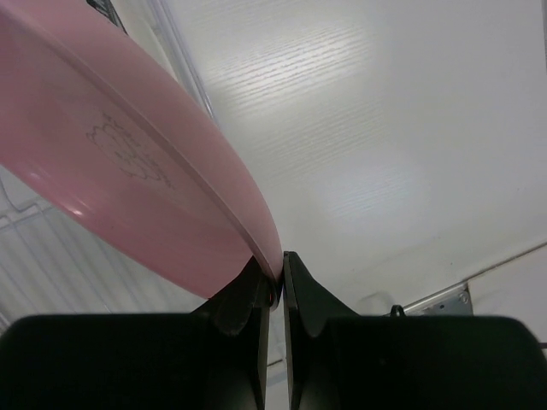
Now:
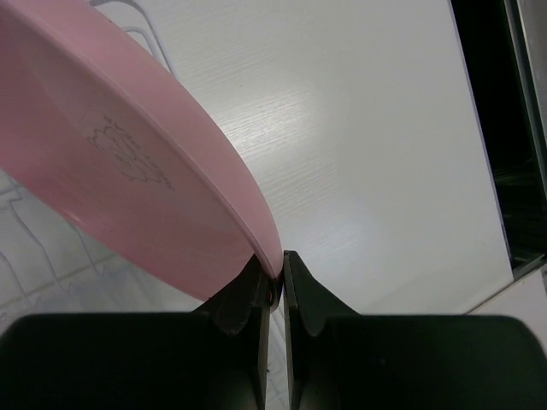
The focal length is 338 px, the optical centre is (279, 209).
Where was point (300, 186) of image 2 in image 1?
[312, 106]
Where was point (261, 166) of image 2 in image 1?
[267, 79]
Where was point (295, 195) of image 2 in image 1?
[305, 116]
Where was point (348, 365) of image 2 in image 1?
on the gripper
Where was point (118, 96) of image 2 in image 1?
moved
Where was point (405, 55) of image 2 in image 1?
out of view
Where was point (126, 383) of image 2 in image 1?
on the gripper
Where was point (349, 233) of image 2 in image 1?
[366, 164]
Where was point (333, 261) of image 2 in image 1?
[344, 194]
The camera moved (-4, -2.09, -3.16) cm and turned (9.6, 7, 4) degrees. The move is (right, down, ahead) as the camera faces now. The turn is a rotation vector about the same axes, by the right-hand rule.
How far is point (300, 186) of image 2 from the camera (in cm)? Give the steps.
Same point in image 1: (312, 106)
Lens distortion: small
With the camera's turn undone = (312, 106) rotated by (-9.6, -7, -4) degrees = (265, 165)
Disparity in x = 265 − 300 = -35 px
Pixels from centre = 265 − 279 = -14 px
Depth = (focal length × move right − pixels from centre × move ahead) / disparity = (338 × (-4) − (-14) × (-3.16)) / (-35) = (-1352 − 44.24) / (-35) = -1396.24 / (-35) = 39.9 cm
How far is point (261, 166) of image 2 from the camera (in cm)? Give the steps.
Same point in image 1: (267, 79)
Lens distortion: small
With the camera's turn undone = (267, 79) rotated by (-9.6, -7, -4) degrees = (220, 142)
Disparity in x = 220 − 261 = -41 px
Pixels from centre = 220 − 279 = -59 px
Depth = (focal length × move right − pixels from centre × move ahead) / disparity = (338 × (-4) − (-59) × (-3.16)) / (-41) = (-1352 − 186.44) / (-41) = -1538.44 / (-41) = 37.5 cm
